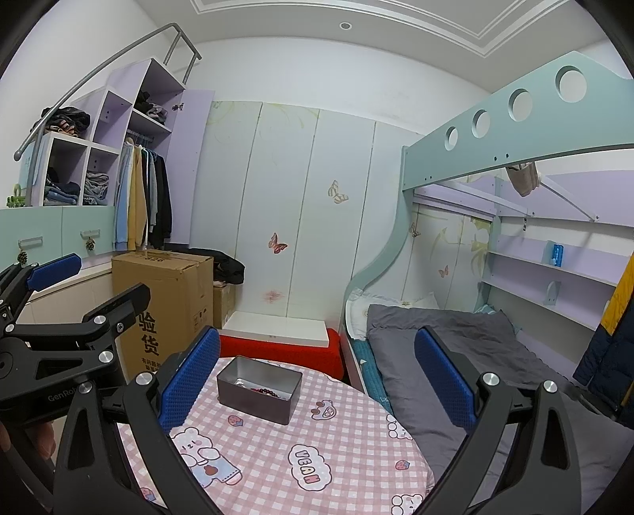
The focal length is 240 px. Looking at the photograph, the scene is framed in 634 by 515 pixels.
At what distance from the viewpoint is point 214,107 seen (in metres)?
1.388

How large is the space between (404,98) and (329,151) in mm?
758

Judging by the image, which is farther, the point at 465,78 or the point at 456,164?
the point at 465,78

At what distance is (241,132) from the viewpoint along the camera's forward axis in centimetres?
143.5

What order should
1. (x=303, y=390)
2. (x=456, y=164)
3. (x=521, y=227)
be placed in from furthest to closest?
(x=521, y=227), (x=456, y=164), (x=303, y=390)

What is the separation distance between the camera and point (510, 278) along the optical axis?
4.418ft

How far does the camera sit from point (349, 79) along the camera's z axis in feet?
4.645

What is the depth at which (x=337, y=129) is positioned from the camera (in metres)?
1.466

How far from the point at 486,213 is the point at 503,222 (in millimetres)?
184

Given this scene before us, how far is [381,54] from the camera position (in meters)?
1.382

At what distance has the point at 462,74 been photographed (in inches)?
53.98

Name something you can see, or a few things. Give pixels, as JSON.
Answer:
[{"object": "beads", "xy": [270, 393]}]

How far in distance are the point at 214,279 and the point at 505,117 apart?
1535mm

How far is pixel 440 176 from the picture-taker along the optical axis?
1.009 metres

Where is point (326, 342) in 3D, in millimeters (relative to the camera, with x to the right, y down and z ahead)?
(59, 481, 1353)

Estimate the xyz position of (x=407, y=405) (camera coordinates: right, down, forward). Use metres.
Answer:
(0.320, 0.515, 0.703)

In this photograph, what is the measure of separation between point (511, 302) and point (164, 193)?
2459 mm

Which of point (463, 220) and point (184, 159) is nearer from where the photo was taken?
point (184, 159)
